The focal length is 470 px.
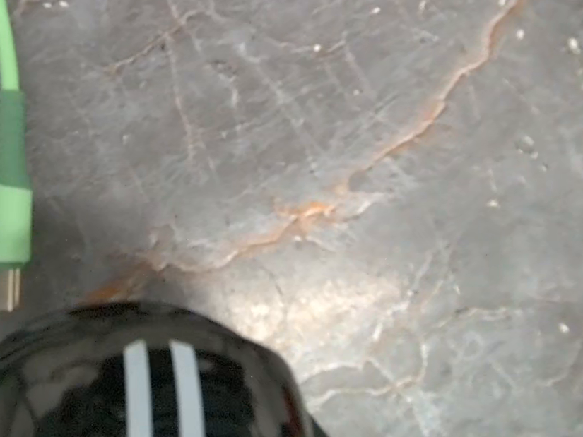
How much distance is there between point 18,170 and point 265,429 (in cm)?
5.8

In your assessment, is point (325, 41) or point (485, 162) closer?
point (325, 41)

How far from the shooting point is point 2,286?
86mm

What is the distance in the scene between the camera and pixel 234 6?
0.101 m

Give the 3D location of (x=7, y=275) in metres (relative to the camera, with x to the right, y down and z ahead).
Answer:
(-0.056, 0.012, 0.086)

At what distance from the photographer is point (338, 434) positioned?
123 millimetres

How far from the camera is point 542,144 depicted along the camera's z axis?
0.451ft

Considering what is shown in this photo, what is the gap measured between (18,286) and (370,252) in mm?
79

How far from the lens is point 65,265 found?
0.301ft

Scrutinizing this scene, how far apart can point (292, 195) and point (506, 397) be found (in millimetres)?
70

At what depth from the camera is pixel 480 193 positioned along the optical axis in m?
0.132

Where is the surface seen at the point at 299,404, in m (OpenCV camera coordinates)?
(0.000, 0.026, 0.080)

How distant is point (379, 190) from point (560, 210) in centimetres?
4.7

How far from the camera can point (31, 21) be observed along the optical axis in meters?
0.083

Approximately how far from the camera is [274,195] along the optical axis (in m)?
0.110

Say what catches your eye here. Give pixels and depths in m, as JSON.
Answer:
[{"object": "worktop", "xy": [268, 53], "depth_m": 0.105}]

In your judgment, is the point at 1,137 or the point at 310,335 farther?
the point at 310,335
